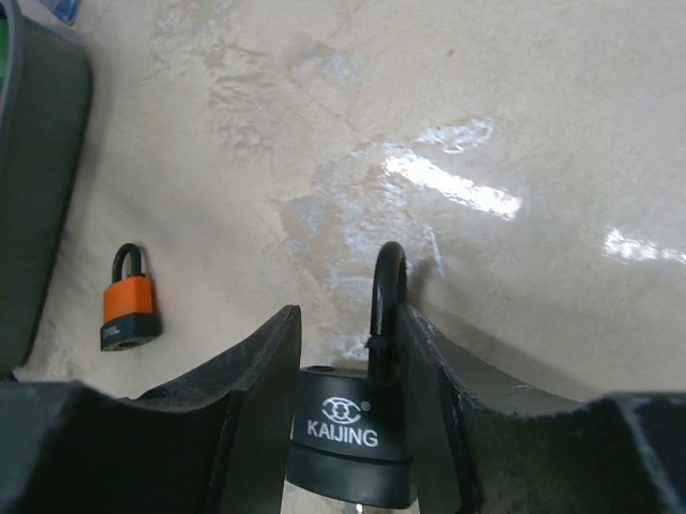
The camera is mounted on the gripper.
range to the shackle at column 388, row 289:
14.5 centimetres
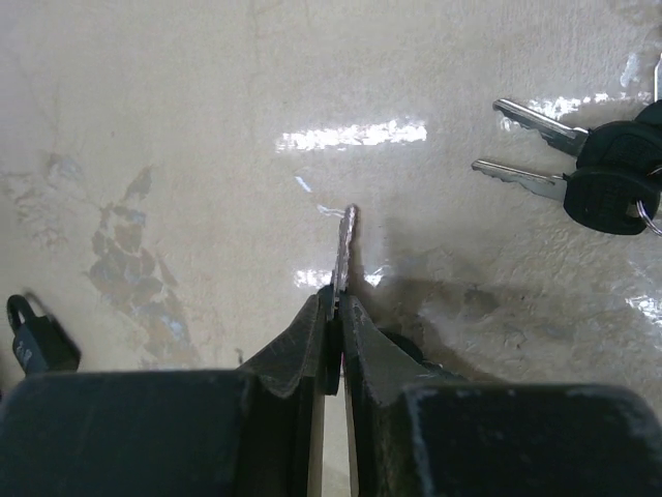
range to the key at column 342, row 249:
17.3 centimetres
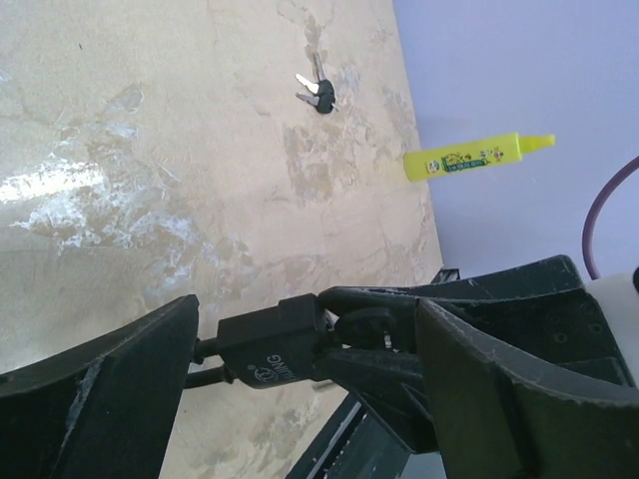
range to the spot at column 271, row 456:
33.0 centimetres
